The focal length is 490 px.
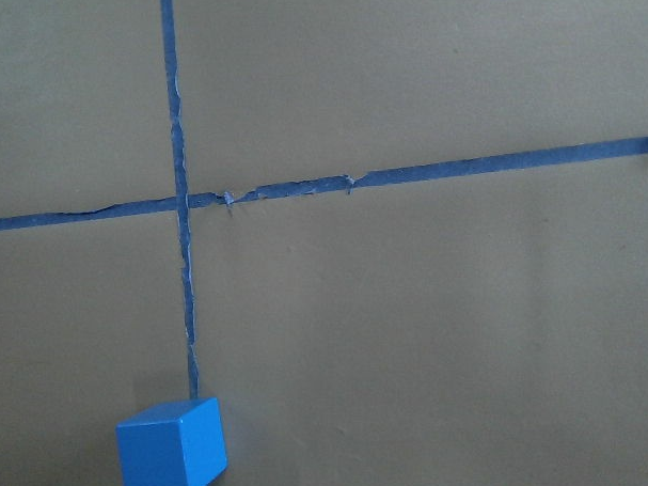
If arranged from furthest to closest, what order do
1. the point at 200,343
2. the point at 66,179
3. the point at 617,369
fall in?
the point at 66,179 → the point at 200,343 → the point at 617,369

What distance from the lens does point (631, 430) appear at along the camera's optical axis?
286 mm

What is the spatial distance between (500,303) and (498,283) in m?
0.013

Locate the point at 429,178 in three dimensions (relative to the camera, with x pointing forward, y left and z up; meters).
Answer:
(0.318, -0.068, 0.041)

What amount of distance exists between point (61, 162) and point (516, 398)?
14.66 inches

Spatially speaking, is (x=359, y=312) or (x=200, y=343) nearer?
(x=359, y=312)

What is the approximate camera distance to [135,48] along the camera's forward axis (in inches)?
14.74

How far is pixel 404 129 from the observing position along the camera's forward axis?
32.2 centimetres

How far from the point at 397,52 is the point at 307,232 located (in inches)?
5.21

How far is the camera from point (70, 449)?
15.07 inches

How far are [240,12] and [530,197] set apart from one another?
0.775ft

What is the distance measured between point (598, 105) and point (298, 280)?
21.5 cm

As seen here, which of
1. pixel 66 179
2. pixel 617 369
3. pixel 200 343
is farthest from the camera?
pixel 66 179

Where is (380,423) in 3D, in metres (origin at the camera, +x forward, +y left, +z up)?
(0.323, -0.037, -0.118)

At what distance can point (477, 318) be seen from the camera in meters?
0.309

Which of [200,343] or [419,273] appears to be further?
[200,343]

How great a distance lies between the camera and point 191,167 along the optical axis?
361mm

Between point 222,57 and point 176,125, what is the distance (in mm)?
60

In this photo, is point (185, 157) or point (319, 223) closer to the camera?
point (319, 223)

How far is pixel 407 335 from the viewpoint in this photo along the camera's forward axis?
0.320 m

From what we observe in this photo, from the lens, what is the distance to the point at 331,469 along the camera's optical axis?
0.331 meters

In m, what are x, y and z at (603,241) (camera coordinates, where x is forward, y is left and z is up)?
(0.292, -0.165, 0.001)

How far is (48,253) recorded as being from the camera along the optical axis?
39.1 centimetres
